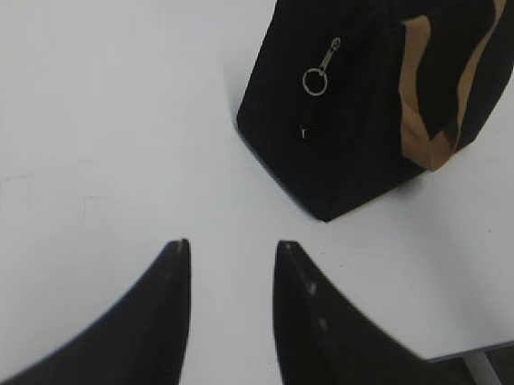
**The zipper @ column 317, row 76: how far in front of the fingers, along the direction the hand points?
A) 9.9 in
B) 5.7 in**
A

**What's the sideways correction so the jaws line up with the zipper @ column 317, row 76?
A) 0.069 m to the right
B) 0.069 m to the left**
A

